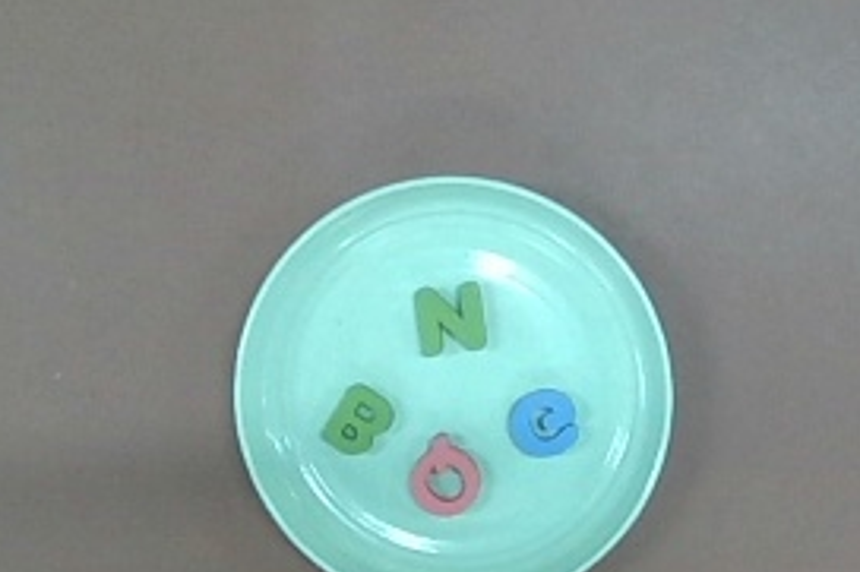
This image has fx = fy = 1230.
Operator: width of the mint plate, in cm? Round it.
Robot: 20
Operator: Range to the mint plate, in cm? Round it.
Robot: 57
